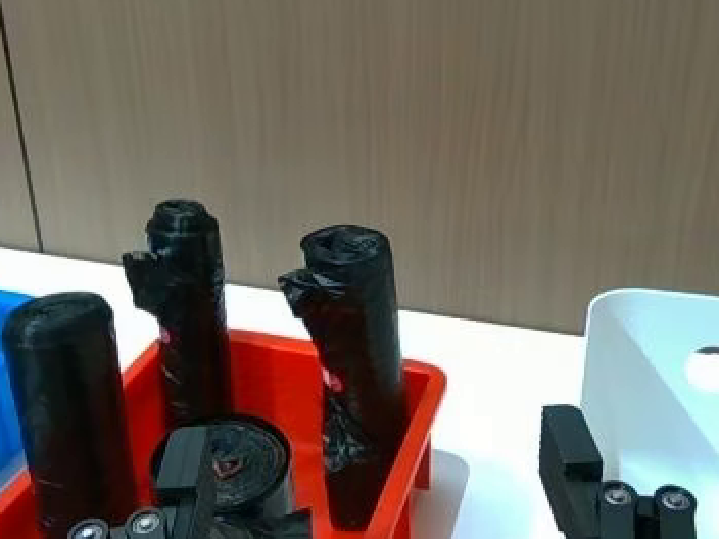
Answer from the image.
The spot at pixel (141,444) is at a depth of 18 inches.
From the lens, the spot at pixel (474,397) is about 22 inches away.
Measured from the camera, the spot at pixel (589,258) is 24 inches away.
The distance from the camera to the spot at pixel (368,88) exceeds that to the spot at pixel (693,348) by 6 inches.
